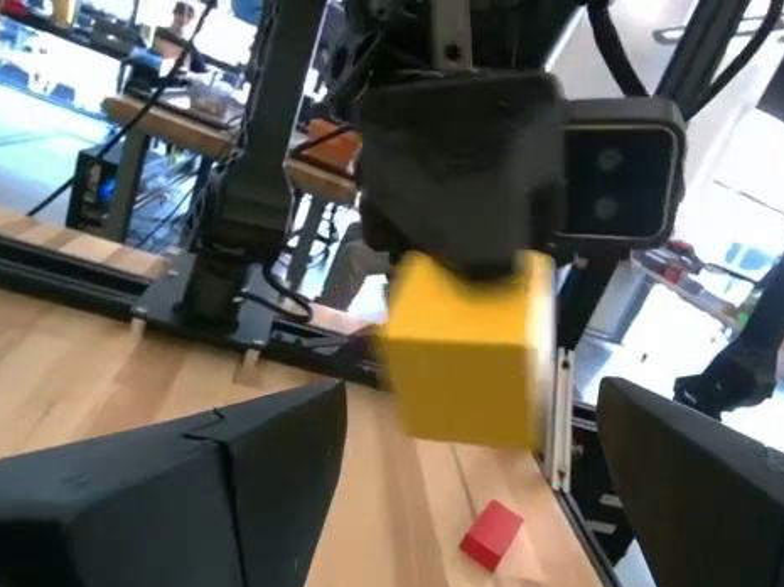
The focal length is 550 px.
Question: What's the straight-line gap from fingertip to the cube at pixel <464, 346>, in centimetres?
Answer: 1.6 cm

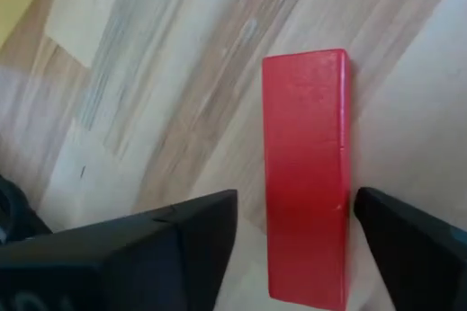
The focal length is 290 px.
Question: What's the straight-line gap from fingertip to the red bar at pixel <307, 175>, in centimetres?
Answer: 2.0 cm

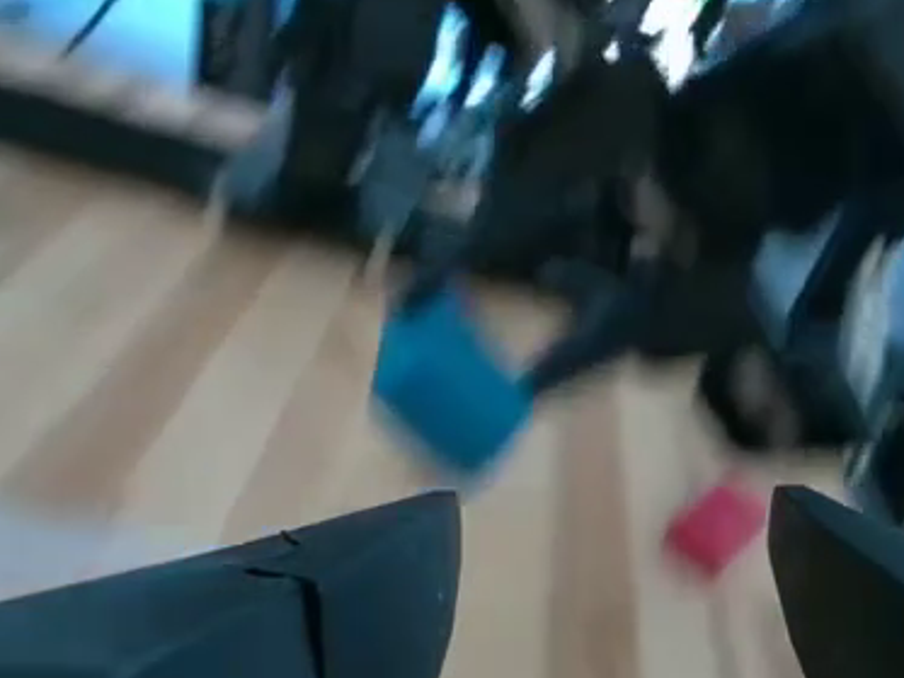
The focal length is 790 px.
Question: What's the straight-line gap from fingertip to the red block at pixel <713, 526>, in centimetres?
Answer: 29.2 cm

